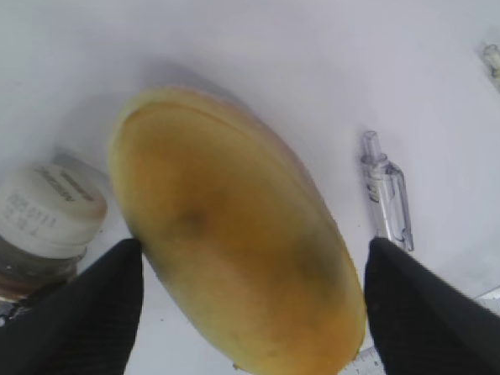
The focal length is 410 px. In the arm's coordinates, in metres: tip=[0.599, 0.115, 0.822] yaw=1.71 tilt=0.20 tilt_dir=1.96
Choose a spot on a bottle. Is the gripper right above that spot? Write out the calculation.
Bottle: pixel (42, 219)
Going straight down, the gripper lands at: (255, 268)
Offset right in the image ≈ -0.060 m
Offset up in the image ≈ 0.013 m
Image right, in the arm's axes = (cos(yaw), sin(yaw)) = (cos(1.71), sin(1.71)) = (-0.139, 0.990)
Image up, in the arm's axes = (-sin(yaw), cos(yaw)) = (-0.990, -0.139)
Move = offset right × image right + offset up × image up = -0.060 × (-0.139, 0.990) + 0.013 × (-0.990, -0.139) = (-0.005, -0.061) m
Target = tip + move = (0.599, 0.115) + (-0.005, -0.061) = (0.594, 0.054) m
Distance to move = √((-0.005)² + (-0.061)²) = 0.061 m
Lined up (within 0.02 m)? 0.061 ≥ 0.02, so no
